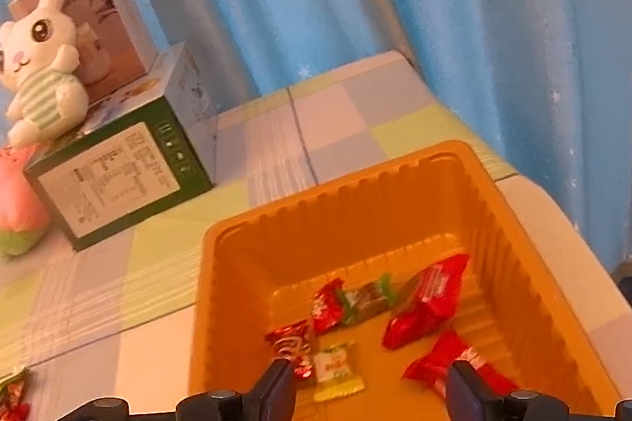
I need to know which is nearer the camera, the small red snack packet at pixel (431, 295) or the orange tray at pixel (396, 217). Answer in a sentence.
Comparing the small red snack packet at pixel (431, 295) and the orange tray at pixel (396, 217), the smaller distance from the camera belongs to the small red snack packet.
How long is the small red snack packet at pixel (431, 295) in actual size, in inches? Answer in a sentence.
The span of the small red snack packet at pixel (431, 295) along its longest direction is 2.7 in.
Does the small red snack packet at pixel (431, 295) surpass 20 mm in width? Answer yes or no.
Yes
